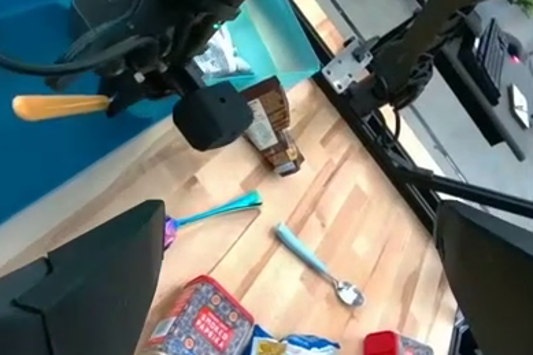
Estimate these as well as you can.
how far forward along the approach axis is the handle at column 63, row 106 relative to the finger tips
21.0 centimetres.
Do I correct left or right to get aligned with the handle at column 63, row 106?
Left.
